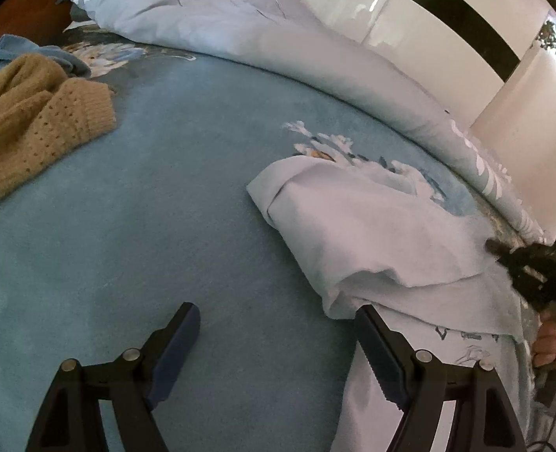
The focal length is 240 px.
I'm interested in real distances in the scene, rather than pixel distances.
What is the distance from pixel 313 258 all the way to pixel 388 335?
0.193ft

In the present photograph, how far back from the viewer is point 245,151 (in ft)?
0.634

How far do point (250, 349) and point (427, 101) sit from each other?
0.536m

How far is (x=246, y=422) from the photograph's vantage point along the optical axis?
82 millimetres

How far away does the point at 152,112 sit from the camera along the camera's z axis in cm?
18.6

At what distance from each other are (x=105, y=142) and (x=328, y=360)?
0.731 feet

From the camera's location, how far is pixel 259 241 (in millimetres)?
148

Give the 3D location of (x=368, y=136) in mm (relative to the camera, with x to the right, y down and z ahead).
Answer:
(125, -125, 297)

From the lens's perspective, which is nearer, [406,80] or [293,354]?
[293,354]

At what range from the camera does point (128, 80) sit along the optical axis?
20.9 cm

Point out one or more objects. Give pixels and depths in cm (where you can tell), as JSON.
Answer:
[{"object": "blue garment", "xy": [4, 53]}, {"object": "mustard knitted sweater", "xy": [24, 121]}, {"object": "pale white garment", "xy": [373, 239]}, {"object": "light blue floral duvet", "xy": [231, 31]}, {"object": "teal bedspread", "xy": [145, 239], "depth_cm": 12.1}]

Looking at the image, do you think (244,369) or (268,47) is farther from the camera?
(268,47)

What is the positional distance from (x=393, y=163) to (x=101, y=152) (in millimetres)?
319

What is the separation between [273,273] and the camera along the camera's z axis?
0.451ft

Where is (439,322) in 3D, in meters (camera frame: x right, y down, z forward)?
(0.134, 0.078, 0.153)

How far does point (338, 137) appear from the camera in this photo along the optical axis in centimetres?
26.4

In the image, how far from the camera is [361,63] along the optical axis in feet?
1.094

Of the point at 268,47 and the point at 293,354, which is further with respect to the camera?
the point at 268,47
